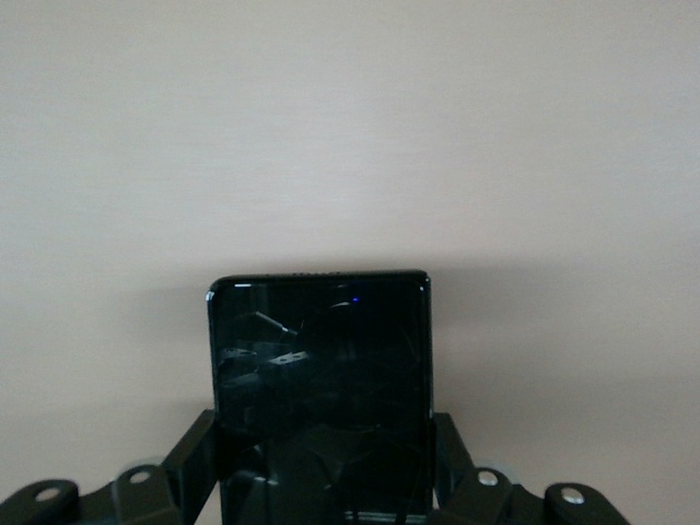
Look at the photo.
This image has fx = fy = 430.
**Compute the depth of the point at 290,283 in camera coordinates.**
5.2 inches or so.

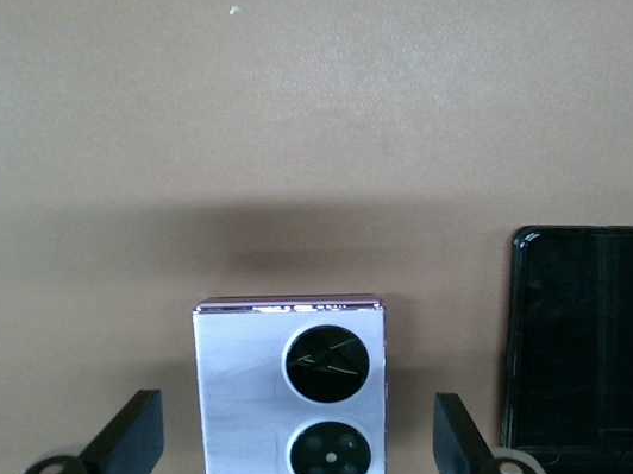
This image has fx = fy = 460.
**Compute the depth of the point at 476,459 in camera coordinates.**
4.4 inches or so.

